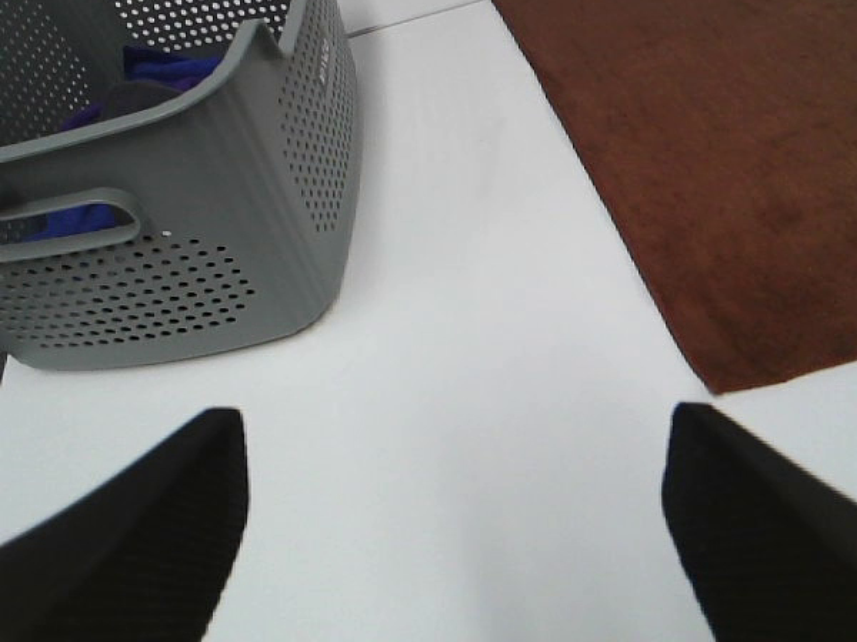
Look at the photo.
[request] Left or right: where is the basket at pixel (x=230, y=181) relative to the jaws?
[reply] left
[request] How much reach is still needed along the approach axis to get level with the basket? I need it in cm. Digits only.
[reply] 25.3
